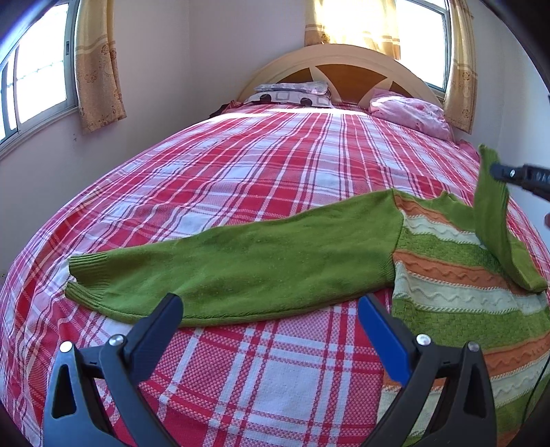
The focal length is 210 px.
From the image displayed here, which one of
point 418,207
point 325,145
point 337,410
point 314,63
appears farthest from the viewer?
point 314,63

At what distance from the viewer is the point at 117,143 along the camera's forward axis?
103.9cm

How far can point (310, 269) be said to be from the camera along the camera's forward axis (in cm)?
20.7

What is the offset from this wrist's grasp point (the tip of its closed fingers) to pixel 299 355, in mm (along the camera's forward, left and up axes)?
(16, -25, -60)

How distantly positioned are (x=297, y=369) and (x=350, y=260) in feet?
0.406

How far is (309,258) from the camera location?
0.217 m

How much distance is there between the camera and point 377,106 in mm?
1019

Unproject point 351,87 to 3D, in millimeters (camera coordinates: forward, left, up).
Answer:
(1233, -633, 1131)

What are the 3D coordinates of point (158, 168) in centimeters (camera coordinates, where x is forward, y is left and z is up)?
(43.6, 26.2, 16.0)

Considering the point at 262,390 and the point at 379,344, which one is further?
the point at 262,390

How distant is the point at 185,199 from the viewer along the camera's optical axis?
12.82 inches

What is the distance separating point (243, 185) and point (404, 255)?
265 mm

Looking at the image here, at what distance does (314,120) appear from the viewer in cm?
76.6

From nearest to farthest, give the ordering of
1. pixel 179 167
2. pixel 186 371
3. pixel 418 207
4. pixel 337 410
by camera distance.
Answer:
pixel 337 410 < pixel 186 371 < pixel 418 207 < pixel 179 167

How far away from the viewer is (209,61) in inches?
54.85

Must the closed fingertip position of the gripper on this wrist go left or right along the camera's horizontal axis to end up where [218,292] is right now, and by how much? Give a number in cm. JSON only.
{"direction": "left", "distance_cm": 4.6}

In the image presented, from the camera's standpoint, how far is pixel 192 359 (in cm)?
14.1

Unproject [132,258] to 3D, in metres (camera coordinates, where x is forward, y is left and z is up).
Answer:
(0.209, 0.159, -0.026)

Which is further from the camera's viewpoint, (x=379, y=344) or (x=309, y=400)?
(x=309, y=400)

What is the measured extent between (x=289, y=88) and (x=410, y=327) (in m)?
1.467

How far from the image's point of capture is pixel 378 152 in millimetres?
501

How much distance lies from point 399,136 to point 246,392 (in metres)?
0.950

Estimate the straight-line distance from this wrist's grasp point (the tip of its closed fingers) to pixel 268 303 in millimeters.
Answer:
54

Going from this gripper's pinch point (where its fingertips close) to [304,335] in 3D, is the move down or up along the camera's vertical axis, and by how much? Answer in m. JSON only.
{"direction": "down", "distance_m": 0.048}

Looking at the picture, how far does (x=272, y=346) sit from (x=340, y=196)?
0.816ft

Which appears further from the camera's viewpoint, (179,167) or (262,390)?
(179,167)

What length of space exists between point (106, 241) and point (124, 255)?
87 mm
